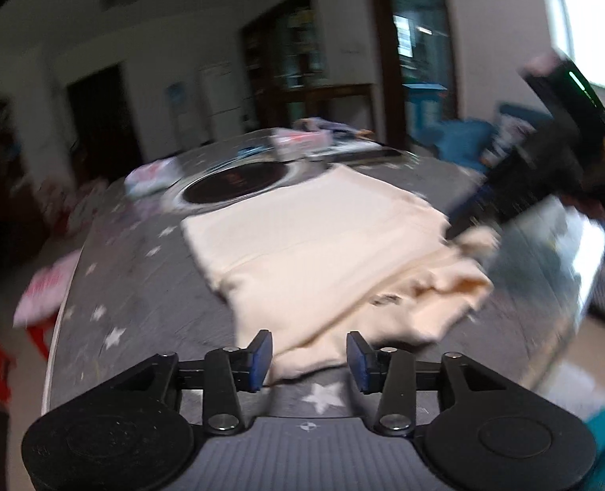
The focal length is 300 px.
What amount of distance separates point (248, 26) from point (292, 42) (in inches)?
51.55

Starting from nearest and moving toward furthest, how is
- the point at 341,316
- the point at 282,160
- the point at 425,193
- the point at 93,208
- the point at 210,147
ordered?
the point at 341,316 → the point at 425,193 → the point at 282,160 → the point at 210,147 → the point at 93,208

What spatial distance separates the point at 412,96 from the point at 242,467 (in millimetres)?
3520

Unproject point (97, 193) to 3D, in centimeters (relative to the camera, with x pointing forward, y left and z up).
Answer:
(275.2, 235.0, 63.8)

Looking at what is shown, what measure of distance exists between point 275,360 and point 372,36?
2.949 metres

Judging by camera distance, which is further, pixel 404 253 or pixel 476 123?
pixel 476 123

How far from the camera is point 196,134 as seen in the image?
14.778ft

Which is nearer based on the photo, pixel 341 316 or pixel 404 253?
pixel 341 316

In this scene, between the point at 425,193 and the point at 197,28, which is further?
the point at 197,28

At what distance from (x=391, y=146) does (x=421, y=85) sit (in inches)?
42.66

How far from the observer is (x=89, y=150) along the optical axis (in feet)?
11.817

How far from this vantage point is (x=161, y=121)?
4148mm

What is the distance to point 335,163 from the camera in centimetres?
54.9

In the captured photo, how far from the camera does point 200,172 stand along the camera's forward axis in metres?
0.724

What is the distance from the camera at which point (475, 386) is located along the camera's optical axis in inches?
2.69

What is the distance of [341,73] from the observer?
9.165ft

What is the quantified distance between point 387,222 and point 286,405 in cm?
22.7

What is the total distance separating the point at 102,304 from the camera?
289 mm

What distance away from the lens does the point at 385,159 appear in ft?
1.793

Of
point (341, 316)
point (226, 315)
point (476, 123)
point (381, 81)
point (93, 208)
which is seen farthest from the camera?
point (93, 208)

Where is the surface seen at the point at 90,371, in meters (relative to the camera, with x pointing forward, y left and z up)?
(0.201, 0.198, -0.112)

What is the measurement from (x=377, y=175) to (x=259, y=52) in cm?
475.2

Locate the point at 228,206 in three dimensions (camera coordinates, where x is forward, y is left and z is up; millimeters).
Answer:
(438, 112, 61)
